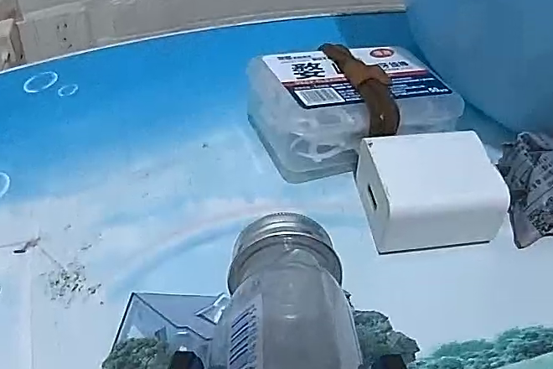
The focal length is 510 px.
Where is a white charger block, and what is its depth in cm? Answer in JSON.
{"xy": [427, 189], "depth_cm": 16.3}
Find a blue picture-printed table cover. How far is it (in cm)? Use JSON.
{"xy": [22, 215], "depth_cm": 18.7}
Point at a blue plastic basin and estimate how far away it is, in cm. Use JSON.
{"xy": [548, 49], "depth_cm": 16.2}
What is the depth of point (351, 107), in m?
0.18
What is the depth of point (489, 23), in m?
0.17
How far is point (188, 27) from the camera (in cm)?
75.9
